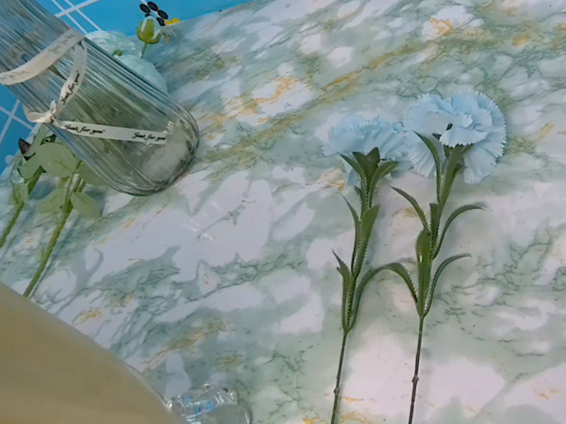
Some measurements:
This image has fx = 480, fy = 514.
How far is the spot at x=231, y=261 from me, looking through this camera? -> 42.2 cm
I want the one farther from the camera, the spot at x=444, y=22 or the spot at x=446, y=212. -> the spot at x=444, y=22
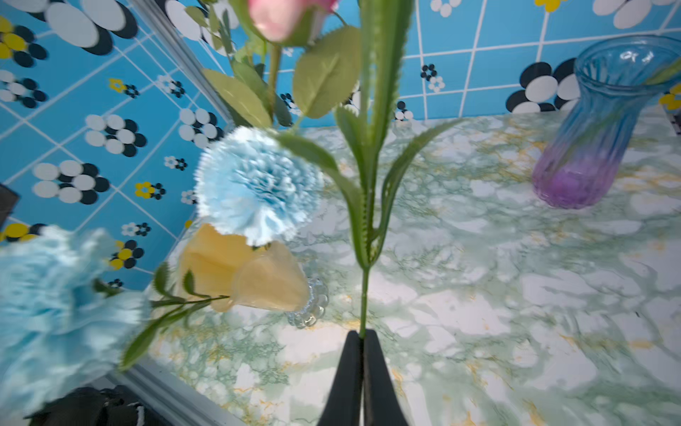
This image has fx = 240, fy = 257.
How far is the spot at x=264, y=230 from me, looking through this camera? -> 13.7 cm
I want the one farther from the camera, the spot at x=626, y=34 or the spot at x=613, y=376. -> the spot at x=626, y=34
